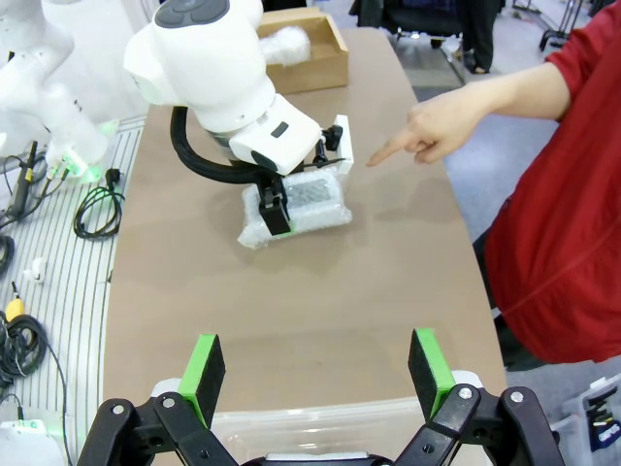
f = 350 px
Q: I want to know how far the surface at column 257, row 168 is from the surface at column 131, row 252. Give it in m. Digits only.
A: 0.308
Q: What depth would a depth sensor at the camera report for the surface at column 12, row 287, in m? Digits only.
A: 0.685
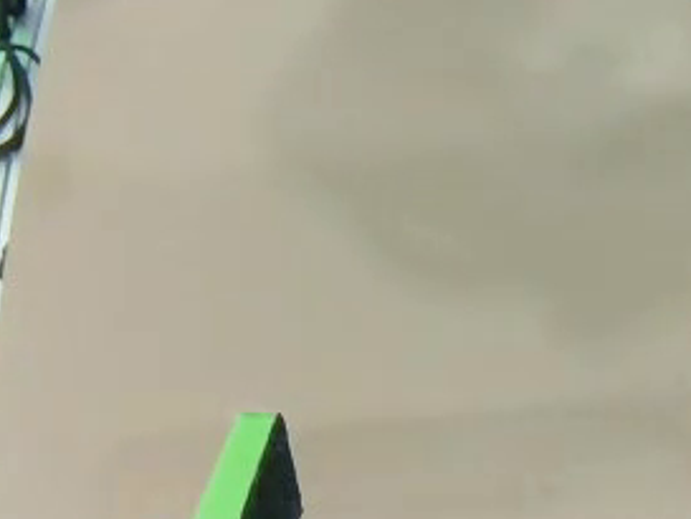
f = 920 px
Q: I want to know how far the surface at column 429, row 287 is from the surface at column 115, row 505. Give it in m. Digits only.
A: 0.222
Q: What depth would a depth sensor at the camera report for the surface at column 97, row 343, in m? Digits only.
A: 0.556
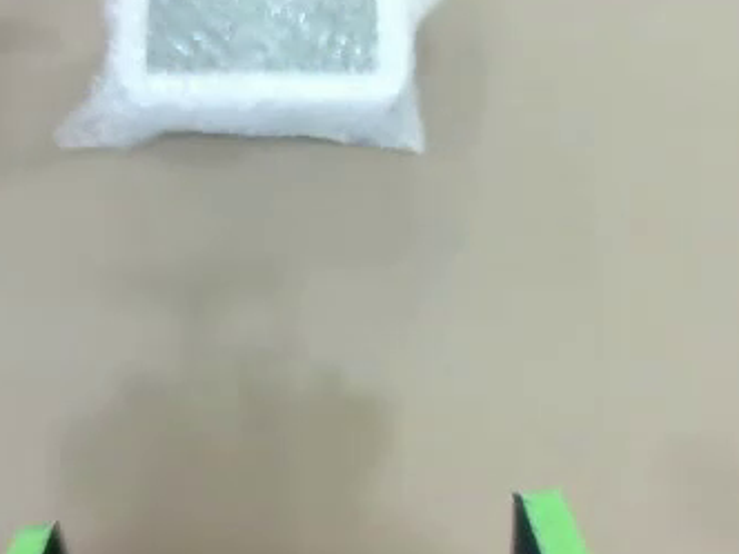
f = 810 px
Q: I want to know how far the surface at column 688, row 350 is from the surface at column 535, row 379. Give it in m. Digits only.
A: 0.095
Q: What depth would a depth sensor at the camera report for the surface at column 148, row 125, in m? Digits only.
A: 0.379
